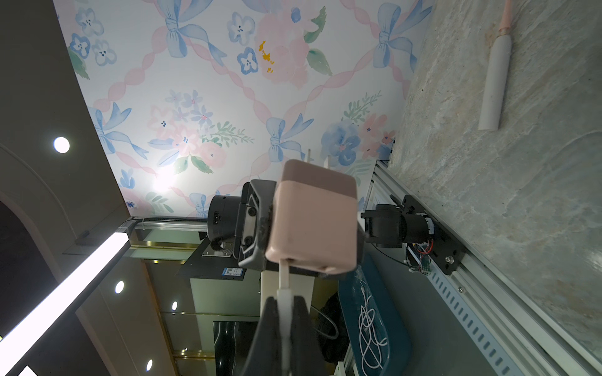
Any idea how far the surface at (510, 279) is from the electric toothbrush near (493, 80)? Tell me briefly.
Roughly 28.7 centimetres.
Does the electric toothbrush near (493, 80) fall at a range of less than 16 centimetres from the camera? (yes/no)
no
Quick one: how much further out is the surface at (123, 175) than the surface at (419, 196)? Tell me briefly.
Around 20.5 centimetres deeper.
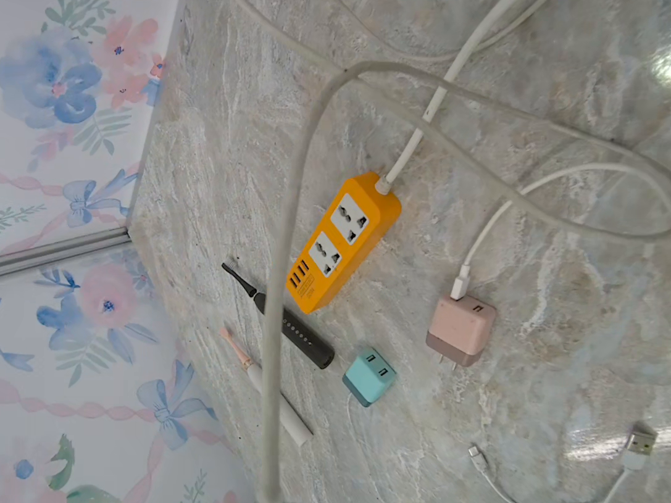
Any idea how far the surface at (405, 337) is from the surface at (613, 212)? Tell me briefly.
Roughly 19.4 centimetres.
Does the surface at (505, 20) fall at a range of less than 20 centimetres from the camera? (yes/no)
no
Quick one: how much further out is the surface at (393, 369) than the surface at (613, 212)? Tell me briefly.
Around 14.6 centimetres deeper.
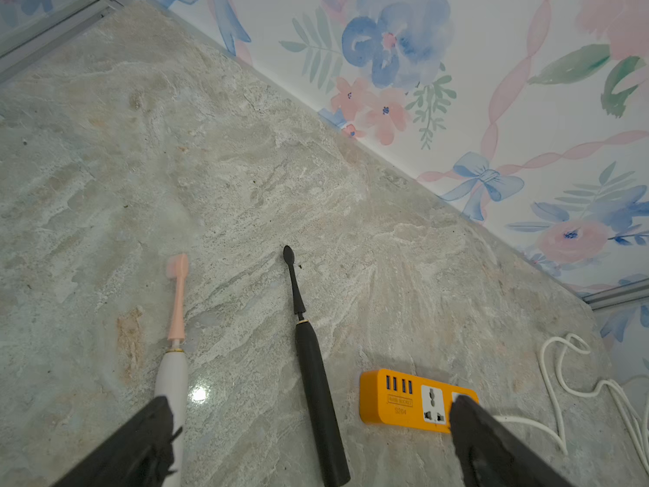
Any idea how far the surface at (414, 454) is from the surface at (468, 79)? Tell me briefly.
Roughly 48.7 centimetres.
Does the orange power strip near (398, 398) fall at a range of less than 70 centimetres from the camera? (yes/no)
yes
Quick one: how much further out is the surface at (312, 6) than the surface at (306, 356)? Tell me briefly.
Around 12.2 centimetres deeper.
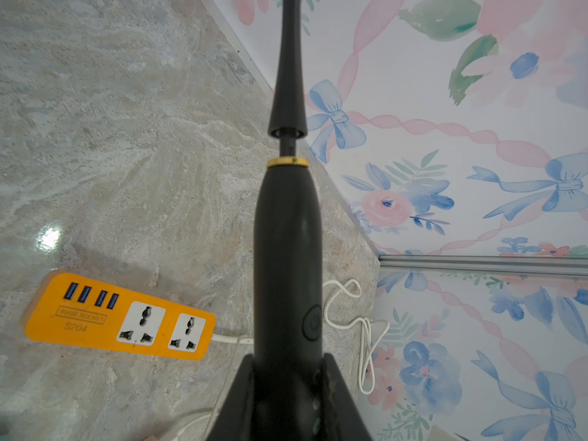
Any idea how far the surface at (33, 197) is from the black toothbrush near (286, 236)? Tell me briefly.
Roughly 25.1 centimetres.
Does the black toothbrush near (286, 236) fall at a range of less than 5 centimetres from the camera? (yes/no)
no
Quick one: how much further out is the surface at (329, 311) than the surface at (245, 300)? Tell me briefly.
Around 17.3 centimetres deeper.
